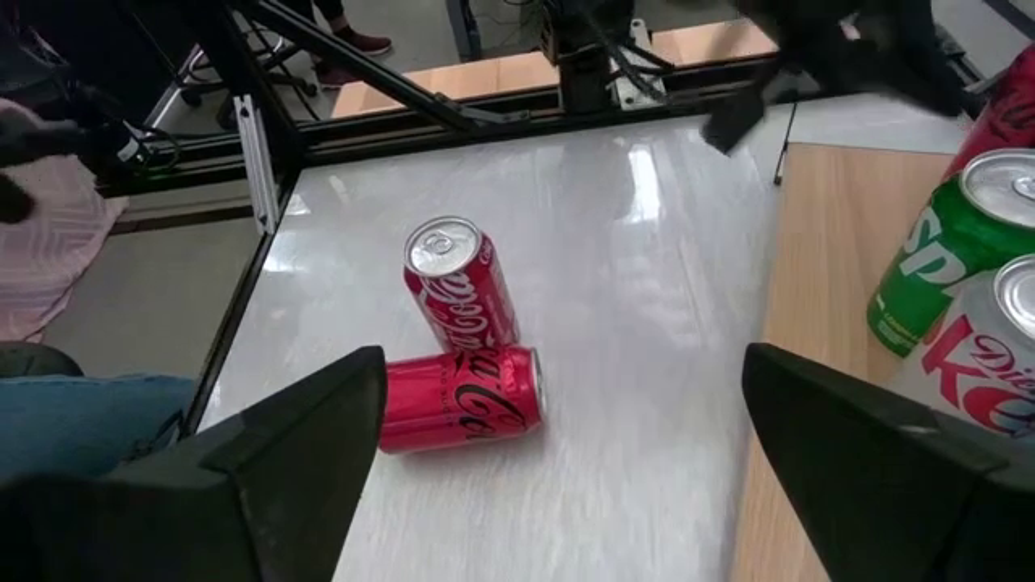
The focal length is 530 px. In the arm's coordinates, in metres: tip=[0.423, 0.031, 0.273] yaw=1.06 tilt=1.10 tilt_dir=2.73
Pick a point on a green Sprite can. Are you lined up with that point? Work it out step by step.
Green Sprite can: at (972, 233)
Where the gripper would land if lowered straight down: below the picture
Gap right in the picture ~ 0.196 m
Gap up in the picture ~ 0.134 m
Picture right, in the arm's axes = (cos(yaw), sin(yaw)) = (cos(1.06), sin(1.06)) = (0.489, 0.872)
Picture up, in the arm's axes = (-sin(yaw), cos(yaw)) = (-0.872, 0.489)
Move = gap right * picture right + gap up * picture up = 0.196 * (0.489, 0.872) + 0.134 * (-0.872, 0.489) = (-0.021, 0.236) m
Goal = tip + move = (0.423, 0.031) + (-0.021, 0.236) = (0.402, 0.267) m
Length of the move = sqrt((-0.021)**2 + 0.236**2) = 0.237 m
Lined up (within 0.02 m)? 0.237 >= 0.02, so no
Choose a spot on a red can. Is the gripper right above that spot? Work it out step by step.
Red can: at (1005, 126)
Where the gripper would land if lowered straight down: below the picture
Gap right in the picture ~ 0.227 m
Gap up in the picture ~ 0.182 m
Picture right, in the arm's axes = (cos(yaw), sin(yaw)) = (cos(1.06), sin(1.06)) = (0.489, 0.872)
Picture up, in the arm's axes = (-sin(yaw), cos(yaw)) = (-0.872, 0.489)
Move = gap right * picture right + gap up * picture up = 0.227 * (0.489, 0.872) + 0.182 * (-0.872, 0.489) = (-0.048, 0.287) m
Goal = tip + move = (0.423, 0.031) + (-0.048, 0.287) = (0.375, 0.318) m
Length of the move = sqrt((-0.048)**2 + 0.287**2) = 0.291 m
Lined up (within 0.02 m)? 0.291 >= 0.02, so no
